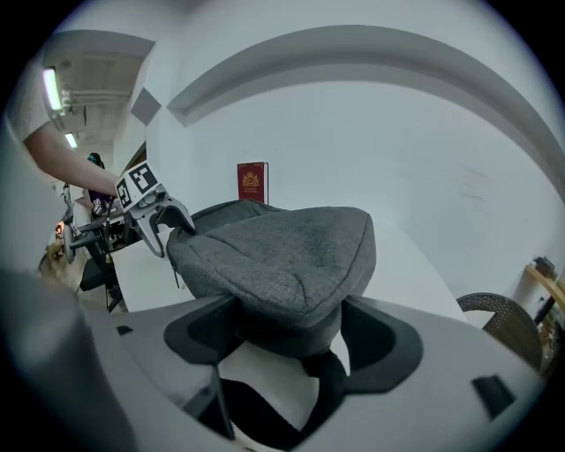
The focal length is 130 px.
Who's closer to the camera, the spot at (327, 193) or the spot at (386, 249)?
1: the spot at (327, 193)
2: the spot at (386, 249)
2
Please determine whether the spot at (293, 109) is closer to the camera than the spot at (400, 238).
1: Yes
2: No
2
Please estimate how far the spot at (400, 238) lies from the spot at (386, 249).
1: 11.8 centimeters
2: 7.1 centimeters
1
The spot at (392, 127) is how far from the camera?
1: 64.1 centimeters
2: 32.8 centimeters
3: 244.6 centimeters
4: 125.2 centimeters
2
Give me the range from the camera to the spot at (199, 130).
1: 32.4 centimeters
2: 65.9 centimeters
2
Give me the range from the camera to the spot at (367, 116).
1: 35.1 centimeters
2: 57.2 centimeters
1
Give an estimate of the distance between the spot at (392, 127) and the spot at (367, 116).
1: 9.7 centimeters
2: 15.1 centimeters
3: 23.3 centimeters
1
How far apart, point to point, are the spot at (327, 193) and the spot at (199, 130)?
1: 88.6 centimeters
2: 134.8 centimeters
1
